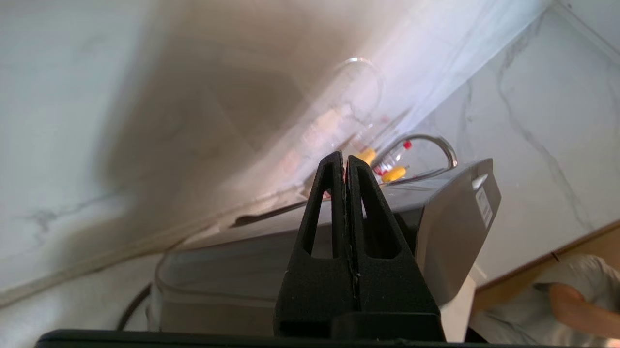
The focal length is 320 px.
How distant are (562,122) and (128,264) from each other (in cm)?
96.1

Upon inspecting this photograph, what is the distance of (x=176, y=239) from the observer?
45.1cm

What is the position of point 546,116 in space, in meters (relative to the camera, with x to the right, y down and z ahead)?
(0.587, -0.157, 0.783)

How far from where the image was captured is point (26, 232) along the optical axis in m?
0.26

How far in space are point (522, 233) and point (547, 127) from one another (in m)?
0.30

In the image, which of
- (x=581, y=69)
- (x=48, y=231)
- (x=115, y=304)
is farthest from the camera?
(x=581, y=69)

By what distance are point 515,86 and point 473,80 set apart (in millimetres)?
98

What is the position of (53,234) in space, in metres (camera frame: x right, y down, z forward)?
(-0.229, 0.049, 0.281)

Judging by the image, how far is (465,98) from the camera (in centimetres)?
85.7

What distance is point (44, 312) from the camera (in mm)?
334

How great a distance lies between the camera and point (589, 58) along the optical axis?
71.2 centimetres

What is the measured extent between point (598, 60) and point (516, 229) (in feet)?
1.48

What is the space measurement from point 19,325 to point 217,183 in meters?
0.24

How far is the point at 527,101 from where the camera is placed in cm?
79.2

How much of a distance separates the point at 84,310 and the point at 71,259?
78 mm

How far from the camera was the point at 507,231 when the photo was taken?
35.38 inches

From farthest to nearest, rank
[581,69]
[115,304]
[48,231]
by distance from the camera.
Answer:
[581,69] > [115,304] > [48,231]

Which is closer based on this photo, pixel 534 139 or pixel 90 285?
pixel 90 285

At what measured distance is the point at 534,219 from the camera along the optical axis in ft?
2.83

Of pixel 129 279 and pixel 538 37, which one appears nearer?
pixel 129 279

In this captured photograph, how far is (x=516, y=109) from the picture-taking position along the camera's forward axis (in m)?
0.81

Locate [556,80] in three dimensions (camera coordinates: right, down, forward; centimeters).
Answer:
(59.0, -23.8, 75.2)

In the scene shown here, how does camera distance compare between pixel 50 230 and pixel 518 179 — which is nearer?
pixel 50 230
